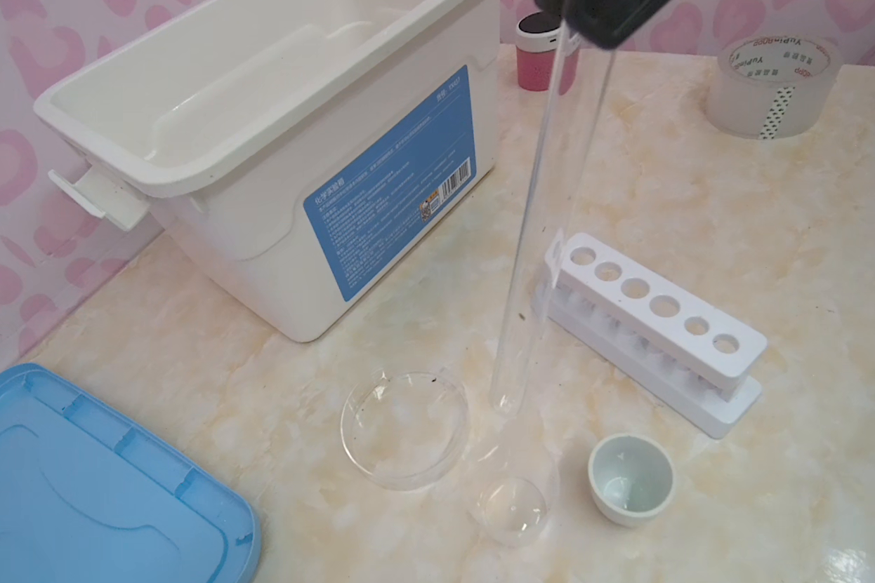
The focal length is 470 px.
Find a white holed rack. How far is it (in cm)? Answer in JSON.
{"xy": [682, 347], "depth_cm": 27.7}
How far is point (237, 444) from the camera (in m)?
0.35
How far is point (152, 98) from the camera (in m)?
0.40
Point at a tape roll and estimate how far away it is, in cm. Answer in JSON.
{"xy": [771, 102], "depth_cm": 41.6}
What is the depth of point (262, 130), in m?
0.26
